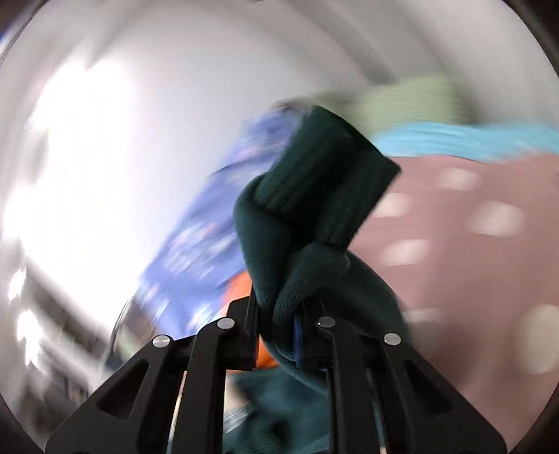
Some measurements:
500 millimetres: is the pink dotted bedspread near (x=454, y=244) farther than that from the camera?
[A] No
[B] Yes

A

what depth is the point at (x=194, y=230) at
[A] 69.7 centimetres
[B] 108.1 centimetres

B

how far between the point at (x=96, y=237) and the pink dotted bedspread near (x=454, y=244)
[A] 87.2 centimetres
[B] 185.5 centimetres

B

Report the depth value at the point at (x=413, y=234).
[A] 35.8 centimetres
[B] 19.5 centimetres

A

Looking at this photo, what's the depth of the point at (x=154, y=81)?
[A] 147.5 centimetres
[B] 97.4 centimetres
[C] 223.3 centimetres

B

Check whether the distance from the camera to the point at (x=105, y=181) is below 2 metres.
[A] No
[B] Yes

B

